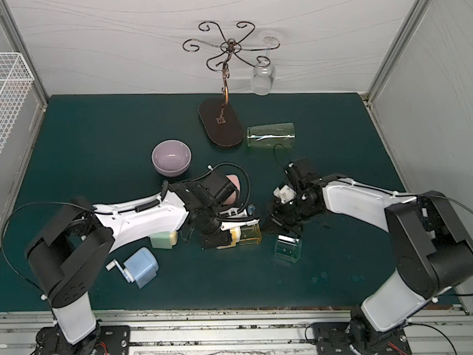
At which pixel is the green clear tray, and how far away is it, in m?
(287, 247), 0.896 m
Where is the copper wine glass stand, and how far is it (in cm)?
(219, 116), 113.5 cm
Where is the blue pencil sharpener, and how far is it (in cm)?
(141, 268), 78.1 cm
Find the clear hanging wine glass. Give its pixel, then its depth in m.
(264, 76), 1.013 m
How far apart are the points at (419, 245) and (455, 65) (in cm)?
63.4
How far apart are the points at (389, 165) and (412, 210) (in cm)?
64.8
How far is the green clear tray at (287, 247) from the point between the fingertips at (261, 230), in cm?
7.9
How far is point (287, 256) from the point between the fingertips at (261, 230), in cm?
9.0
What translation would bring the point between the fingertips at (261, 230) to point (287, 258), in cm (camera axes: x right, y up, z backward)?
5.9, -6.2, 3.3
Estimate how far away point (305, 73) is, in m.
1.179
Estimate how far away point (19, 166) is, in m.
1.110
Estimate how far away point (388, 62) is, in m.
1.131
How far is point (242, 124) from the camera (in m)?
1.138
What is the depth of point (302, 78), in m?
1.191
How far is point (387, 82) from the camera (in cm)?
118.8
